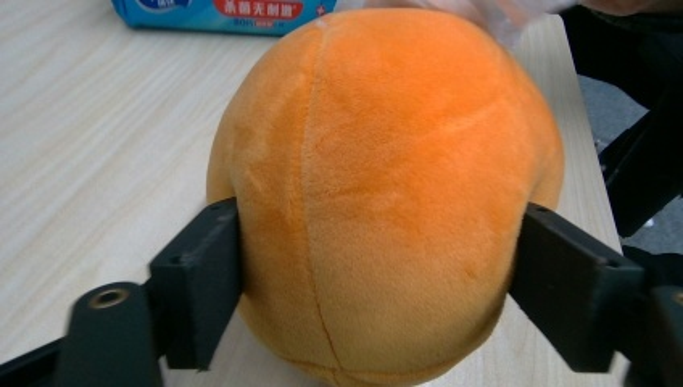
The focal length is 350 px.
Which one's nearer, point (78,141) or point (70,294)?
Point (70,294)
is point (469,344) further away than 20 cm from cam
Return a boolean.
False
Depth estimate for point (266,91), please. [centimeters] Roughly is fine.
8 cm
